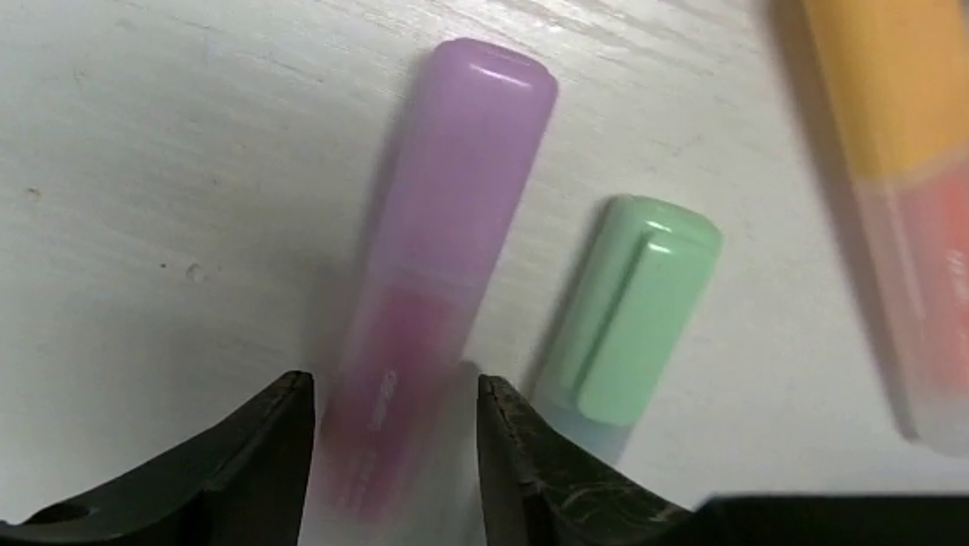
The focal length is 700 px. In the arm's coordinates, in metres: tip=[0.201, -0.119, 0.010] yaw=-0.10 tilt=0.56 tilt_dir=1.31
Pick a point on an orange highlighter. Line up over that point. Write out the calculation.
Orange highlighter: pixel (909, 148)
Going straight down, the gripper lands at: (392, 391)
Offset right in the image ≈ 0.096 m
Offset up in the image ≈ 0.052 m
Image right, in the arm's axes = (cos(yaw), sin(yaw)) = (cos(-0.10), sin(-0.10)) = (0.995, -0.100)
Image up, in the arm's axes = (-sin(yaw), cos(yaw)) = (0.100, 0.995)
Move = offset right × image right + offset up × image up = 0.096 × (0.995, -0.100) + 0.052 × (0.100, 0.995) = (0.101, 0.042) m
New position = tip + move = (0.201, -0.119) + (0.101, 0.042) = (0.302, -0.077) m
Length of the move = √(0.101² + 0.042²) = 0.109 m
Lined up before the move (within 0.02 m)? 0.109 ≥ 0.02, so no
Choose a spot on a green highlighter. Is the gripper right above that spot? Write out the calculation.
Green highlighter: pixel (635, 307)
Going straight down, the gripper lands at: (392, 391)
Offset right in the image ≈ 0.047 m
Offset up in the image ≈ 0.021 m
Image right, in the arm's axes = (cos(yaw), sin(yaw)) = (cos(-0.10), sin(-0.10)) = (0.995, -0.100)
Image up, in the arm's axes = (-sin(yaw), cos(yaw)) = (0.100, 0.995)
Move = offset right × image right + offset up × image up = 0.047 × (0.995, -0.100) + 0.021 × (0.100, 0.995) = (0.049, 0.016) m
New position = tip + move = (0.201, -0.119) + (0.049, 0.016) = (0.250, -0.103) m
Length of the move = √(0.049² + 0.016²) = 0.052 m
Lined up (within 0.02 m)? 0.052 ≥ 0.02, so no
